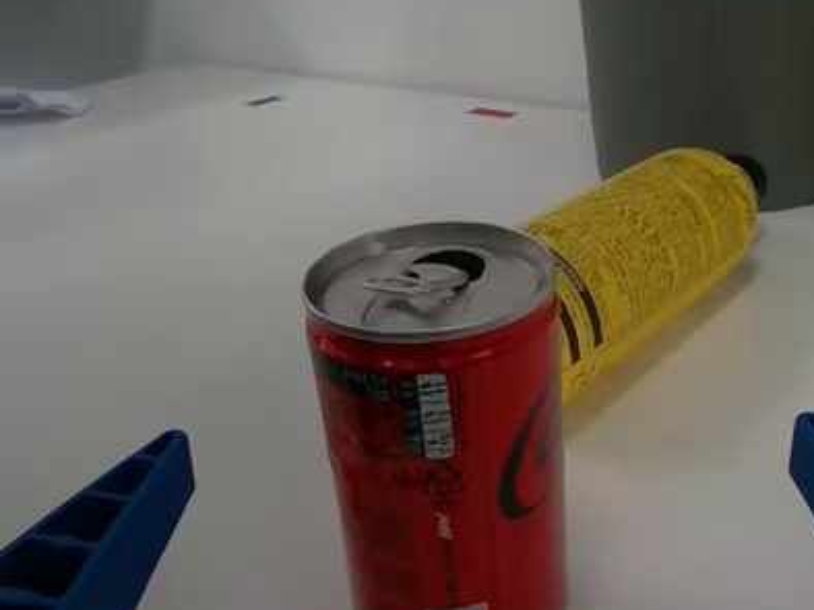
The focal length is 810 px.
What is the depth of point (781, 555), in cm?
22.3
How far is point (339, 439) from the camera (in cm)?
15.9
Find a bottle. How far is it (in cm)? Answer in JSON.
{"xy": [641, 261], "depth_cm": 29.3}
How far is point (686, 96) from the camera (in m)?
0.437
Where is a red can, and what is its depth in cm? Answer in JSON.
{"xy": [443, 468], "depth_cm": 15.2}
